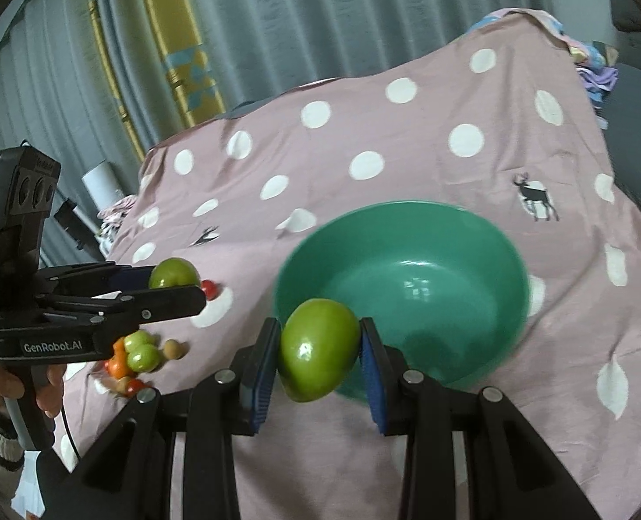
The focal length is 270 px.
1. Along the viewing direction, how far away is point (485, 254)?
About 8.5 inches.
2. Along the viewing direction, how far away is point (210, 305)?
About 13.8 inches.
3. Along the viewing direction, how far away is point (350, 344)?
About 3.9 inches.
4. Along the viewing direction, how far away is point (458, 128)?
About 16.1 inches.
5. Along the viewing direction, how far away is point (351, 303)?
About 11.1 inches.
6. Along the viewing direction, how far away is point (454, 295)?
About 9.7 inches.
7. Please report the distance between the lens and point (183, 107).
I'd say 33.7 inches.
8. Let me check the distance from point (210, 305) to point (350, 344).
Estimated: 11.8 inches.
